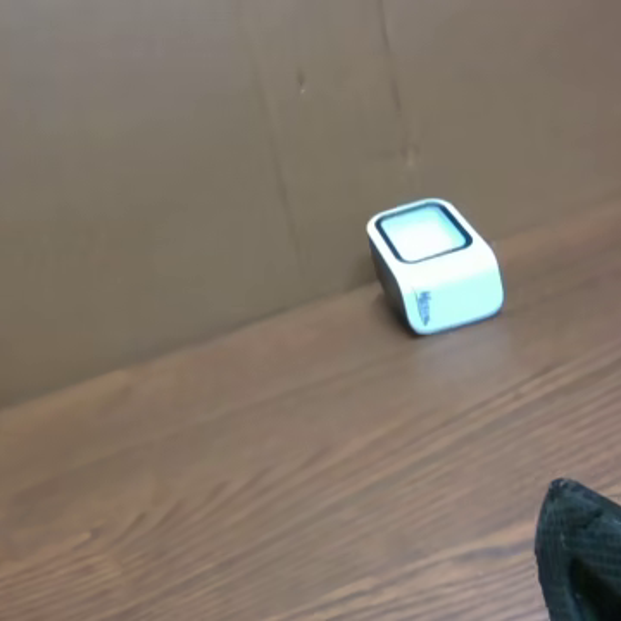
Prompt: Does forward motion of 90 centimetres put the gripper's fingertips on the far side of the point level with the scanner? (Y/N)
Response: Y.

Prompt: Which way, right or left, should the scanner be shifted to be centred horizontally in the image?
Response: Left.

